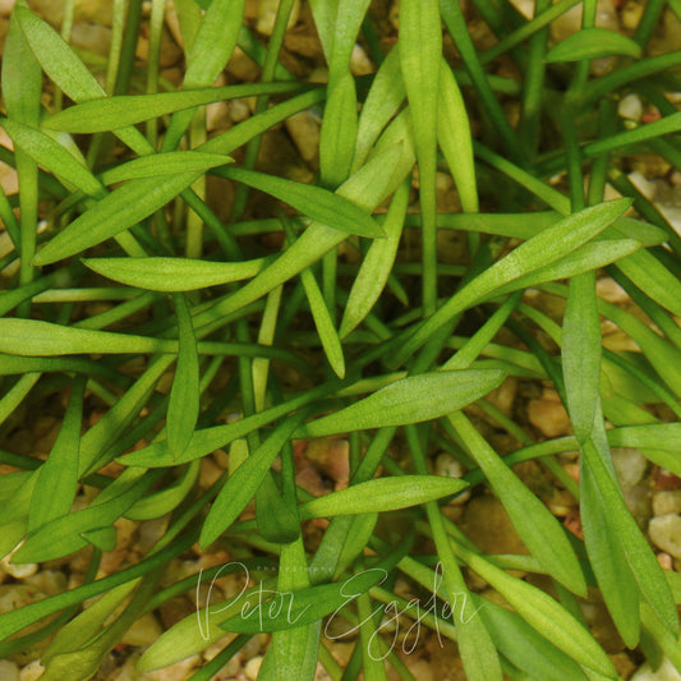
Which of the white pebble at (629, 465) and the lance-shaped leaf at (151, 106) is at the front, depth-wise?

lance-shaped leaf

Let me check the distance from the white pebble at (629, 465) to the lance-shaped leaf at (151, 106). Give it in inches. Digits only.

2.8

